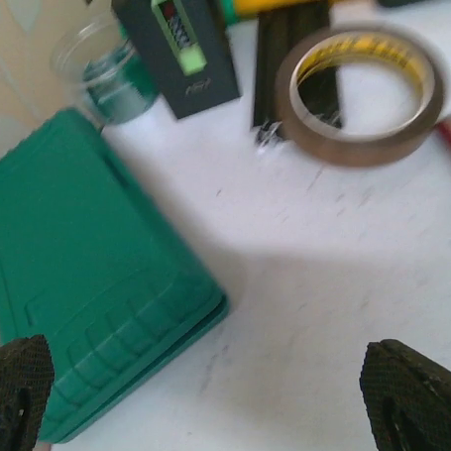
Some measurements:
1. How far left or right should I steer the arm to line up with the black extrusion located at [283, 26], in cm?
right 5.7
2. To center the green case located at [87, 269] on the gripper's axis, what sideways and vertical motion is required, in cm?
left 6.8 / down 4.1
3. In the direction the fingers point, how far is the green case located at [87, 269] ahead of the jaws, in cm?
10.9
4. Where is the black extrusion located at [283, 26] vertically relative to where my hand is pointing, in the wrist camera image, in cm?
up 8.4
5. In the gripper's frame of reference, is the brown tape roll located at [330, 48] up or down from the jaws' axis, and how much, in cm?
up 6.9
